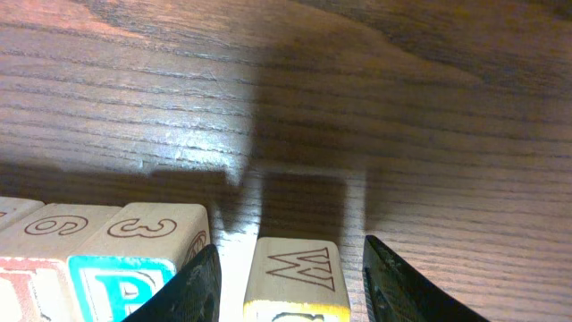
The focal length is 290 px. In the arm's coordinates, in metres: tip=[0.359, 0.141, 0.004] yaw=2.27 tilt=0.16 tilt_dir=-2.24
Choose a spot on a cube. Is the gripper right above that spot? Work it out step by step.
Cube: pixel (297, 283)
Where the gripper would land: (282, 266)
Offset right in the picture ≈ 0.006 m
Offset up in the picture ≈ 0.002 m
Picture right, in the arm's axes = (cos(yaw), sin(yaw)) = (cos(2.27), sin(2.27)) = (-0.644, 0.765)
Picture up, in the arm's axes = (-sin(yaw), cos(yaw)) = (-0.765, -0.644)
Move = offset right × picture right + offset up × picture up = 0.006 × (-0.644, 0.765) + 0.002 × (-0.765, -0.644) = (-0.005, 0.003) m
New position = tip + move = (0.359, 0.141) + (-0.005, 0.003) = (0.354, 0.144) m
Length of the move = √((-0.005)² + 0.003²) = 0.006 m
Lined up (within 0.02 m)? 0.006 < 0.02, so yes
